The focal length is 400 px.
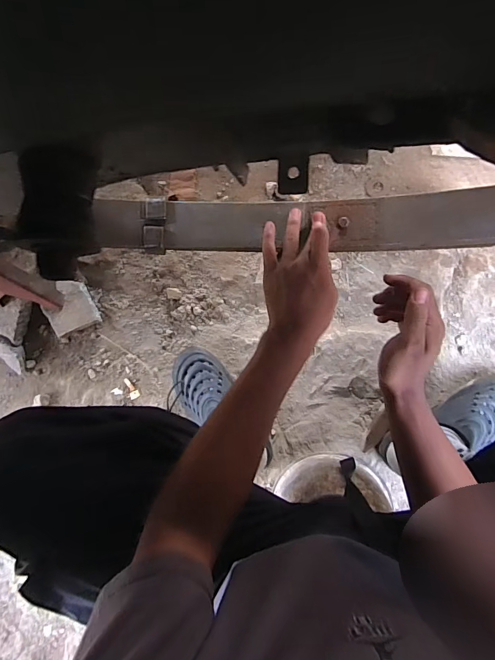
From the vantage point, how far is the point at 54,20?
52.3 centimetres

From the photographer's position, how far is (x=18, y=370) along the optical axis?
2.866ft

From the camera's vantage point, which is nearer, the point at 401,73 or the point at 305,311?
the point at 305,311

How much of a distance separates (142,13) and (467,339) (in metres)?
0.740

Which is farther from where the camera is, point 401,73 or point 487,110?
point 401,73

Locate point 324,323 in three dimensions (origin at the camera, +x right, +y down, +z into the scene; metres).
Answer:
(0.092, -0.008, 0.469)

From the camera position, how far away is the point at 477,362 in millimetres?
718

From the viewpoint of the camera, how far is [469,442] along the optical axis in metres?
0.631

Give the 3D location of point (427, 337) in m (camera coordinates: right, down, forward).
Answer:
(0.195, 0.009, 0.430)

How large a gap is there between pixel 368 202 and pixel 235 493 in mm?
393

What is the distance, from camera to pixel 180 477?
1.263ft

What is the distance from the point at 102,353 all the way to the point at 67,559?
50.8cm

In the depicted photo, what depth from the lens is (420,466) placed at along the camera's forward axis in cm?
44.0

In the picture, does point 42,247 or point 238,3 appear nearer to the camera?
point 42,247

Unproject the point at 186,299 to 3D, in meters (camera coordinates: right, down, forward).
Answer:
(-0.124, -0.062, 0.806)

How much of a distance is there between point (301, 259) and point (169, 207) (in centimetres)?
20.0

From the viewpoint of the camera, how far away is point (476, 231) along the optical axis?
48.0cm

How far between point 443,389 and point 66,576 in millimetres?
653

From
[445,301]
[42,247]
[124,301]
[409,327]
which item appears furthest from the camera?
[124,301]

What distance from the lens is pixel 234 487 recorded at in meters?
0.399

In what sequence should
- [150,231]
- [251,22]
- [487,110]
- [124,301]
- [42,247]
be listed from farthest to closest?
[124,301] → [251,22] → [150,231] → [42,247] → [487,110]

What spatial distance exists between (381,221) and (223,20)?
0.393 meters

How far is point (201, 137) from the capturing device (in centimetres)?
67.6
